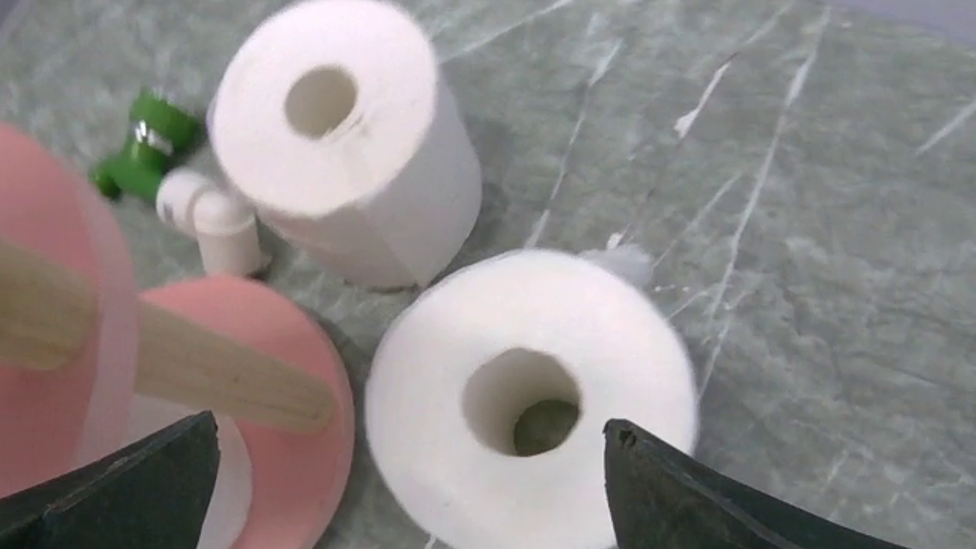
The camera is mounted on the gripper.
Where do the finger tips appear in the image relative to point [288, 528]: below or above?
Above

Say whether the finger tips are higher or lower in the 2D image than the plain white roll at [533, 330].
Lower

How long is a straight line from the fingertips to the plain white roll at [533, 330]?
Around 9.5 cm

